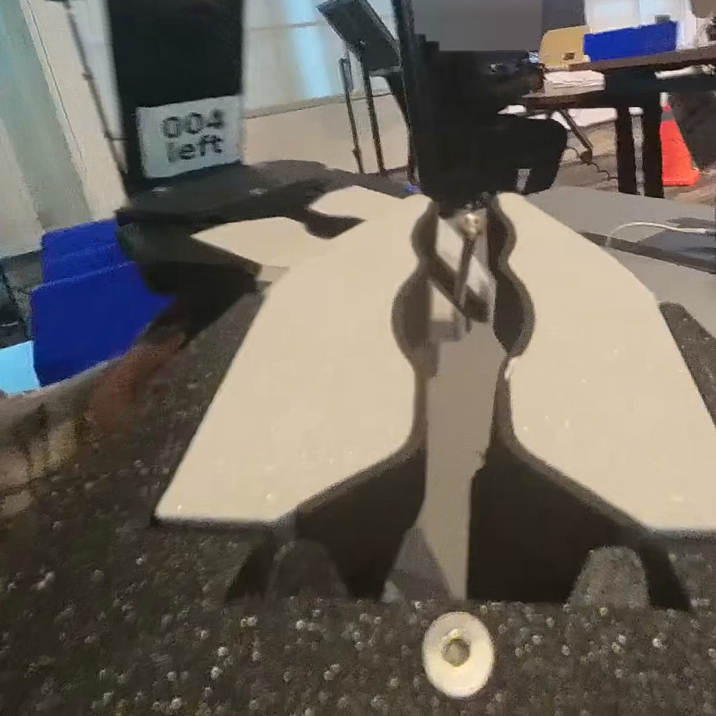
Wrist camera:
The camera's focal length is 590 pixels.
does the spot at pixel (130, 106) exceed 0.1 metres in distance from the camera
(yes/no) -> yes
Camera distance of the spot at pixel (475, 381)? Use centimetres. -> 39.1 centimetres
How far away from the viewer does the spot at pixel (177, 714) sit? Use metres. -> 0.055 metres
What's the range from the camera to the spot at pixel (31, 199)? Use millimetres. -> 4334 millimetres
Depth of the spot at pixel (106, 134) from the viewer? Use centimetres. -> 444.7 centimetres
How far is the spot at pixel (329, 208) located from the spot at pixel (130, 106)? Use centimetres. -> 8.3 centimetres
